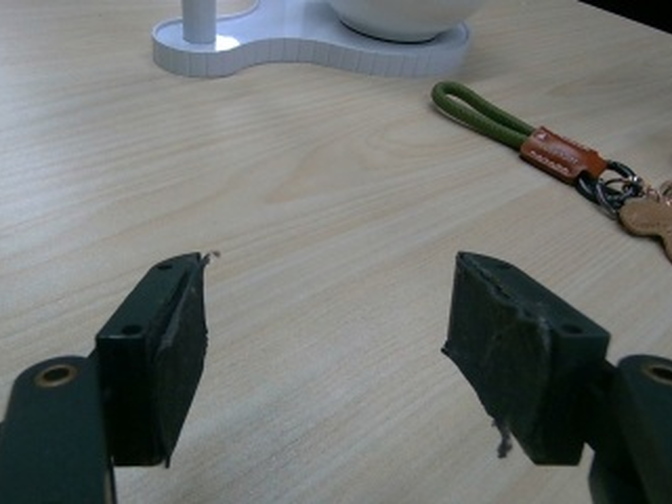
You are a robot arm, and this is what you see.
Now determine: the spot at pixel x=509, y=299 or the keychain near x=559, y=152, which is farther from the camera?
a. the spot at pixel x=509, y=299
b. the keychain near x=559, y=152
b
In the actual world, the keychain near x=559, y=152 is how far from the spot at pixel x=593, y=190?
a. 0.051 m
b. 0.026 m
b
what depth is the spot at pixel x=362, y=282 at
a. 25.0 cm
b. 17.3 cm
b
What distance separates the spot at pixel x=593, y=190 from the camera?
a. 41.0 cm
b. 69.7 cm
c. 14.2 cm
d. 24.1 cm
d
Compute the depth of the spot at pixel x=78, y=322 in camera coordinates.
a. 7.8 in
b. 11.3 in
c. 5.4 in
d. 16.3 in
c
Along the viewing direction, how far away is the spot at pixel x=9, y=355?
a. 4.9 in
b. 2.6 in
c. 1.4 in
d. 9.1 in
a
